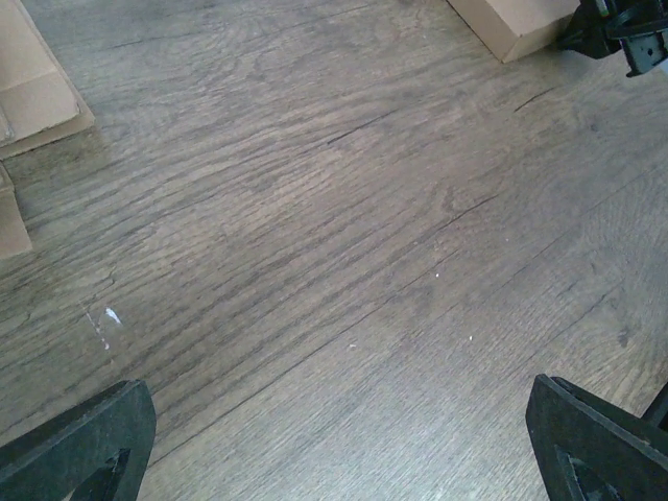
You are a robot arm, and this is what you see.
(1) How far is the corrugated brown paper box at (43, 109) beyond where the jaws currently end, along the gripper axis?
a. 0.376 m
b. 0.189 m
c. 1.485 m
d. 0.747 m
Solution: b
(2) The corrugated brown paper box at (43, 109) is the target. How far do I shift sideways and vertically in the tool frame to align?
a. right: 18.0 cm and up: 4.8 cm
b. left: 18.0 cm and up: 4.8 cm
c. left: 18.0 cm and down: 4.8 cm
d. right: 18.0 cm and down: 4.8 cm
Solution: b
